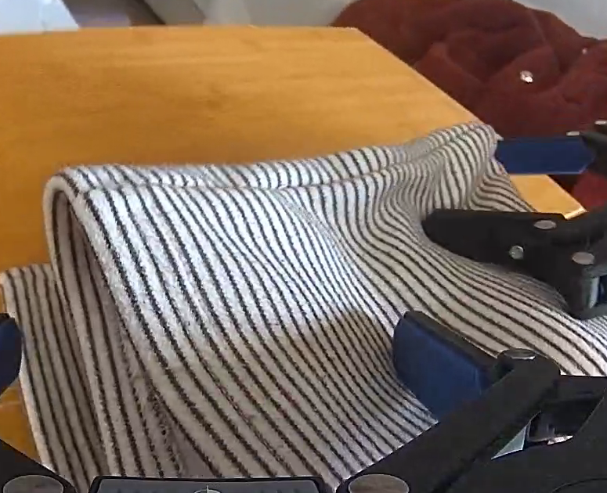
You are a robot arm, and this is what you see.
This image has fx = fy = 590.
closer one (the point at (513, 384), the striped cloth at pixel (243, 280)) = The point at (513, 384)
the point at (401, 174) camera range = 21.2 cm
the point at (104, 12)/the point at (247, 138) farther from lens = The point at (104, 12)
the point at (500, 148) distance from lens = 27.4 cm
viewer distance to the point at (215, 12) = 117.7 cm
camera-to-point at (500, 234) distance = 19.2 cm
